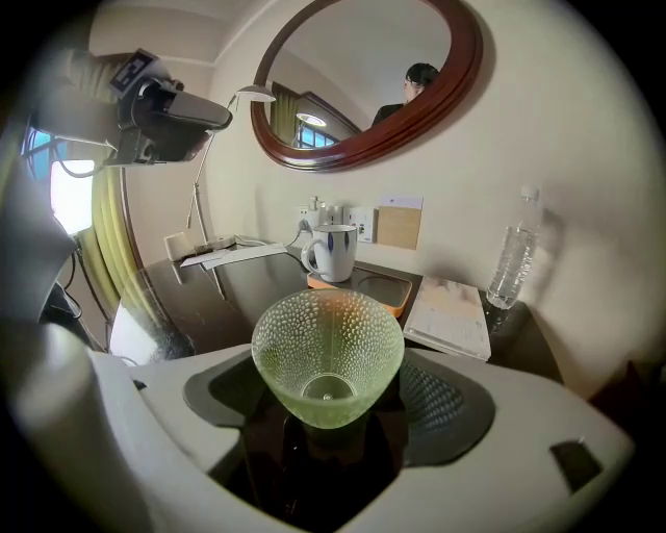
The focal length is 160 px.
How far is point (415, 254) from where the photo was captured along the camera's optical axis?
349 millimetres

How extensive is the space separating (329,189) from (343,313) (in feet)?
1.341

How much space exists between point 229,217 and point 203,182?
50.9 cm

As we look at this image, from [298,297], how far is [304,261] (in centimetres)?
15.5

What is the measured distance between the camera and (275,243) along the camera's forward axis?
0.626 m

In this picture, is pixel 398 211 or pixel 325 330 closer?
pixel 325 330

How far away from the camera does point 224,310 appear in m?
0.227

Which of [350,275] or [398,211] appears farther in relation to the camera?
[398,211]

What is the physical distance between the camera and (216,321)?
20.3 centimetres

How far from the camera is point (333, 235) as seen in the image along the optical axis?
0.238 meters

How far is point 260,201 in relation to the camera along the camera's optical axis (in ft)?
1.976

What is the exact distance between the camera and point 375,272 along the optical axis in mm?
315

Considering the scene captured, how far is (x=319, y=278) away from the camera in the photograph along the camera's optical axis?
0.296 metres

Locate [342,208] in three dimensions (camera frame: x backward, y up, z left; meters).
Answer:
(-0.410, 0.168, -0.016)

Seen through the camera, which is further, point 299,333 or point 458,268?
point 458,268

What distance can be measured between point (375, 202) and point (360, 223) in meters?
0.065

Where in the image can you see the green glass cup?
(328, 349)

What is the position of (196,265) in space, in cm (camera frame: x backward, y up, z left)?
(-39.3, 1.3, 44.1)
